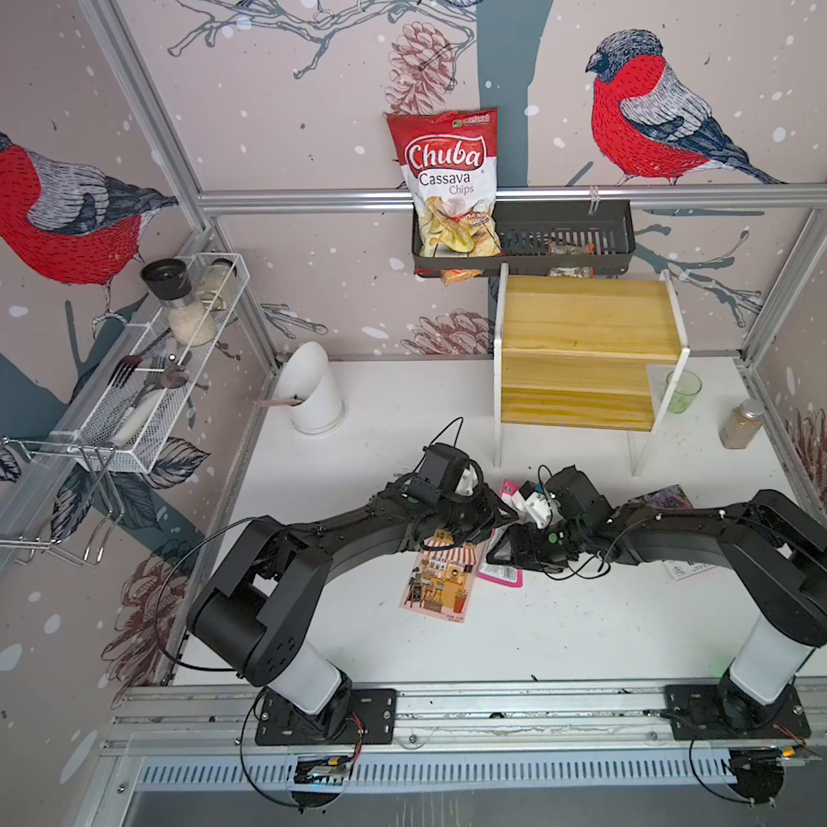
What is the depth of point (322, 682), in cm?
61.5
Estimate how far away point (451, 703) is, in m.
0.766
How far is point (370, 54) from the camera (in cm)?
79.9
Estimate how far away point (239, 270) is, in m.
0.937
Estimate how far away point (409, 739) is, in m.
0.732
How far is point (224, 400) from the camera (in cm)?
110.8
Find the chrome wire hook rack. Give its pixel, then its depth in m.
(32, 498), 0.582 m
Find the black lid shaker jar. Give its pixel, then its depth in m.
(189, 317), 0.793 m
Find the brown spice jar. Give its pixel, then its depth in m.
(742, 424), 0.999 m
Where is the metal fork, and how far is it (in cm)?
(126, 368), 71.7 cm
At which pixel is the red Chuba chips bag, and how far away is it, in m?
(448, 158), 0.830 m
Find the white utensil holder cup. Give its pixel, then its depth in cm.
(304, 372), 106.0 cm
